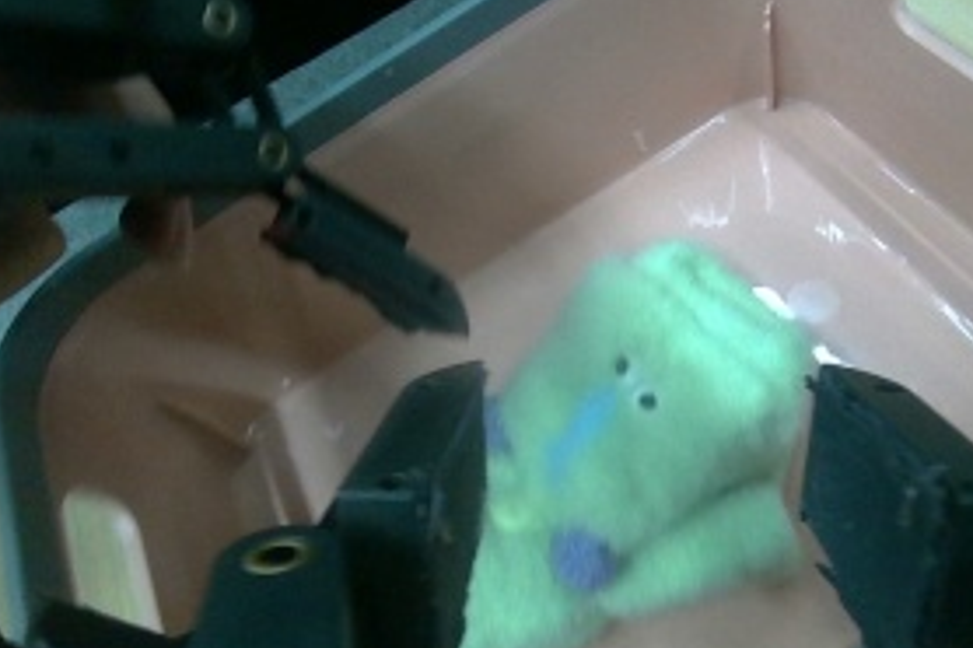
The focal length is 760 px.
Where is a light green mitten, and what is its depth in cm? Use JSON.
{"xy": [642, 418], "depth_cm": 18.2}
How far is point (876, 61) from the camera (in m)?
0.228
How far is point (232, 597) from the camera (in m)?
0.062
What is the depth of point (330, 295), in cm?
25.6
